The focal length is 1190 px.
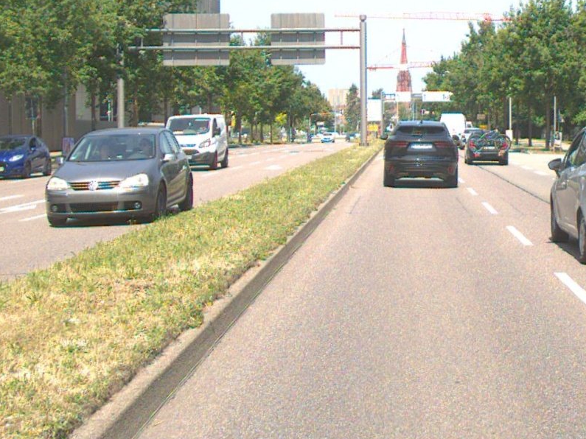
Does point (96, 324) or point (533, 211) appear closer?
point (96, 324)

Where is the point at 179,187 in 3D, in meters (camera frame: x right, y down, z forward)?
(-1.88, -0.52, 20.33)

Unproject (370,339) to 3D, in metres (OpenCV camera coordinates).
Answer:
(0.56, 0.82, 8.67)

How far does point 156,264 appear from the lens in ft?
35.9

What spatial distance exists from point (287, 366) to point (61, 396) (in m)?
2.23

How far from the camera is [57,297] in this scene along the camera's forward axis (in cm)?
909

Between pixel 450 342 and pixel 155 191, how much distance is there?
11.1 m

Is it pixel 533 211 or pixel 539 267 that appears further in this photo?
pixel 533 211

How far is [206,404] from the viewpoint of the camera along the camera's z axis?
687cm

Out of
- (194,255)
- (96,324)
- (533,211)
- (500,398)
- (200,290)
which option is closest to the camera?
(500,398)

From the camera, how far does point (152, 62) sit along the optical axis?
7692 centimetres

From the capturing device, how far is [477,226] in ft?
60.6

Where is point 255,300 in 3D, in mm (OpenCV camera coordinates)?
(-317, 663, 10498)

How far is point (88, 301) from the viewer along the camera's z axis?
9030 mm

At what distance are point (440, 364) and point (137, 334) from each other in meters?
1.93

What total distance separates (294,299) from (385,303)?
2.72 ft

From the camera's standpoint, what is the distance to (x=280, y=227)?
15.2 metres

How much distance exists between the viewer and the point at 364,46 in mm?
72106

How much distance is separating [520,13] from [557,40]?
2855 millimetres

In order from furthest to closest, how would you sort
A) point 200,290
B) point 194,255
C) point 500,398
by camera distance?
point 194,255, point 200,290, point 500,398

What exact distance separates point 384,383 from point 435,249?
25.9 ft

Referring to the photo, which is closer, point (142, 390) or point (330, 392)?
point (142, 390)

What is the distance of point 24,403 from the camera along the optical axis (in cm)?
582
